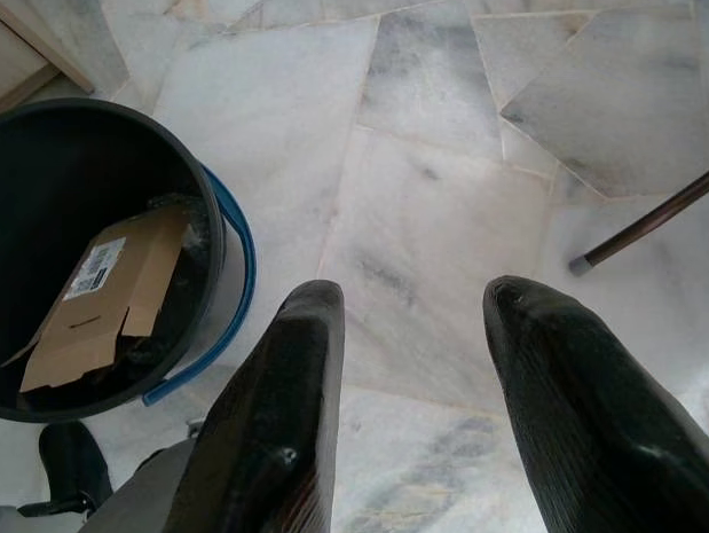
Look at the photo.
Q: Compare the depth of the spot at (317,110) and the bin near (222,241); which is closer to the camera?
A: Of the spot at (317,110) and the bin near (222,241), the shallower in depth is the bin near (222,241).
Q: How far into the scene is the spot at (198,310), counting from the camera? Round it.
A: The spot at (198,310) is at a depth of 39cm.
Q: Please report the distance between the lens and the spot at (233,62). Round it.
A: The spot at (233,62) sits 73cm from the camera.
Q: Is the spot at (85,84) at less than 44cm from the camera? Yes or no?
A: no
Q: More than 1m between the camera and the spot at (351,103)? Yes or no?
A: no
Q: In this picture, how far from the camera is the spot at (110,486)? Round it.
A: In camera coordinates, the spot at (110,486) has a depth of 64cm.
